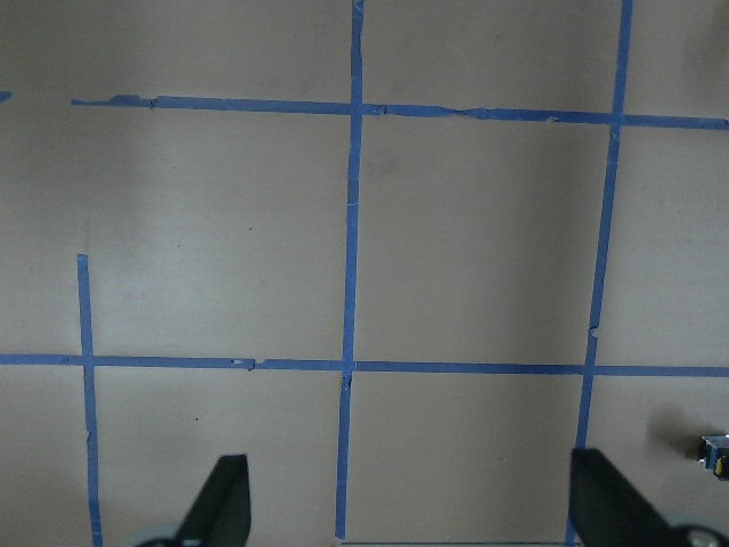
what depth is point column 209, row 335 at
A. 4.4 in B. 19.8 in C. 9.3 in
B. 19.8 in

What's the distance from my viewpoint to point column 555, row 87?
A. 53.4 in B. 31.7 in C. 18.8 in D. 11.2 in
C. 18.8 in

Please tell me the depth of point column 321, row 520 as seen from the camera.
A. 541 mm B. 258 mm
A. 541 mm

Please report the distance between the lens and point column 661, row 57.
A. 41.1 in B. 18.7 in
B. 18.7 in

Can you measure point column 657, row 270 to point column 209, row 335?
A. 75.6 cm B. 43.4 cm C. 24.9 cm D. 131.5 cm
B. 43.4 cm

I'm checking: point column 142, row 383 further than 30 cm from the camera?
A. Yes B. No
A. Yes

